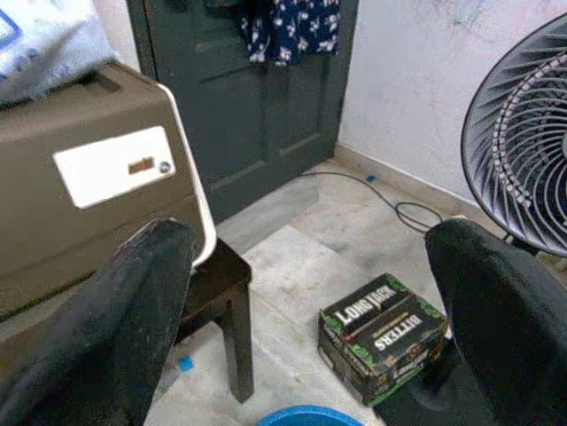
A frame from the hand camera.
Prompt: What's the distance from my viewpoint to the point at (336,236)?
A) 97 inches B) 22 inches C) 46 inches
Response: C

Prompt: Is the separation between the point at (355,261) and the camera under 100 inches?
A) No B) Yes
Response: B

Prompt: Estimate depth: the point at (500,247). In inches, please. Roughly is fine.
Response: 3 inches

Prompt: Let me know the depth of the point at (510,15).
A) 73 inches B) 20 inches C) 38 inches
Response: C

